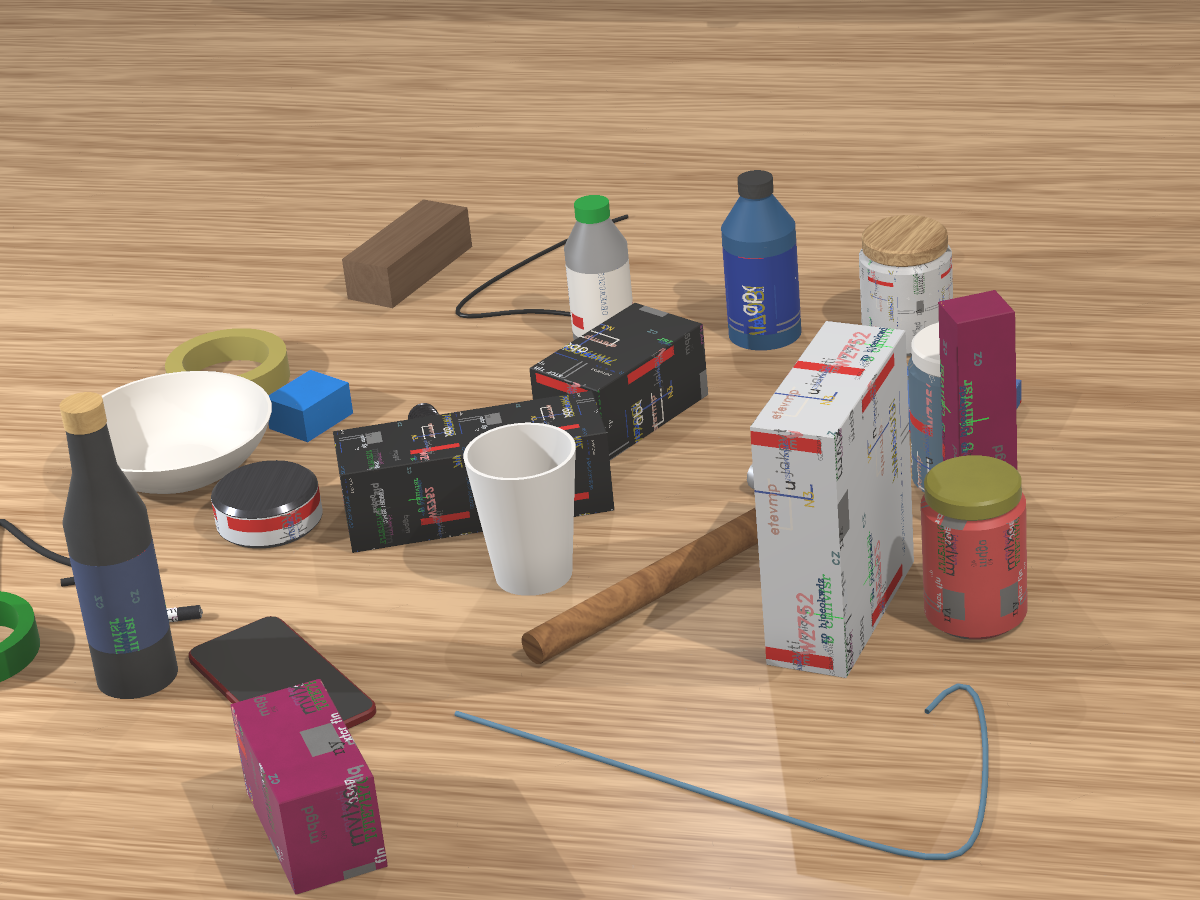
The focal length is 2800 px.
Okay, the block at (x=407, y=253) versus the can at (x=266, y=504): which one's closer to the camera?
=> The can
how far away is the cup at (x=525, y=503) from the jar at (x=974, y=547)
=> ~0.33 meters
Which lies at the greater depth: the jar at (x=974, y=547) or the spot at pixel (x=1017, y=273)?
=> The spot at pixel (x=1017, y=273)
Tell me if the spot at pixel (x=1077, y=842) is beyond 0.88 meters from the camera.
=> Yes
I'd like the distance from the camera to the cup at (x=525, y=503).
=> ~2.06 meters
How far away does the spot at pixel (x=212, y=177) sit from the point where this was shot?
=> ~2.83 meters
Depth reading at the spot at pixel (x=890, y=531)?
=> ~2.03 meters
